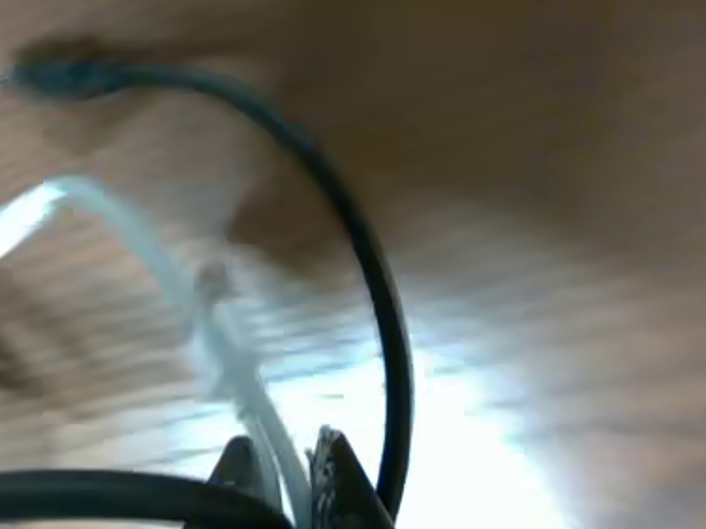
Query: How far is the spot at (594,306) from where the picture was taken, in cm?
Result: 13.9
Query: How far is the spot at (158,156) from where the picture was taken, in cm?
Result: 13.6
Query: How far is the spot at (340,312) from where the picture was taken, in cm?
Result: 14.1
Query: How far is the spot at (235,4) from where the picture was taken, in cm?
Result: 13.0
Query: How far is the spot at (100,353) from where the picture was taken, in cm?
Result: 14.5
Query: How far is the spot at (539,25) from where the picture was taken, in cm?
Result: 12.9
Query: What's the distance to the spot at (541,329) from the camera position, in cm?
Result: 14.0
